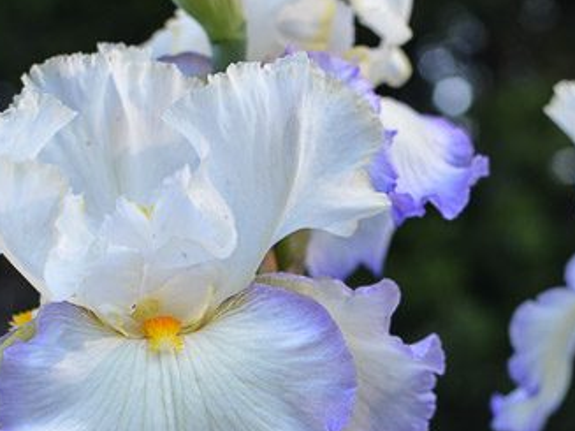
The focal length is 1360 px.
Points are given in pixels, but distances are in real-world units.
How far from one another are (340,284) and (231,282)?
4 centimetres

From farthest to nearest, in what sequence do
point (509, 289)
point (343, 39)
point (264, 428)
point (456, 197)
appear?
point (509, 289)
point (343, 39)
point (456, 197)
point (264, 428)

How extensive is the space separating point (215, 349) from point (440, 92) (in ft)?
18.3

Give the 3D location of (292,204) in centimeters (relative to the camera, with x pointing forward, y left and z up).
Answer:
(47, 0, 0)

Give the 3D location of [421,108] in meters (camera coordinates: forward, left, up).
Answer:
(5.57, -0.54, 0.44)

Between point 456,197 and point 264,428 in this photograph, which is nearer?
point 264,428

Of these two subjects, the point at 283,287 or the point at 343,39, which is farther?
the point at 343,39

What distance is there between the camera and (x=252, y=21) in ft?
1.94

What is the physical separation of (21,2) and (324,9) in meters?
5.14

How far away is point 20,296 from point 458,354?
1528 mm

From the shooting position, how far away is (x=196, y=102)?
449 millimetres

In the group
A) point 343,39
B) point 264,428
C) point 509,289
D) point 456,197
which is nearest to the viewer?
point 264,428

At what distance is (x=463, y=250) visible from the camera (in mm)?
5225

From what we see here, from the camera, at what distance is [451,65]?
6226 mm

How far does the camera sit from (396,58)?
24.3 inches

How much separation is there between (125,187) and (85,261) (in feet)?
0.13

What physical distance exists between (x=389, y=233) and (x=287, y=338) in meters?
0.16

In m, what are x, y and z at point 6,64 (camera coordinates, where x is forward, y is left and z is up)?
(5.57, 1.11, 0.60)

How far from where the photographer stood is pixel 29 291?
5.05m

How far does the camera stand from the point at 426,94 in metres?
5.99

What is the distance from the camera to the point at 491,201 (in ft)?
17.9

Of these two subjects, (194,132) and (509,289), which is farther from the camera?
(509,289)

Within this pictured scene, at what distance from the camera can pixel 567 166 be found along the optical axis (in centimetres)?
546
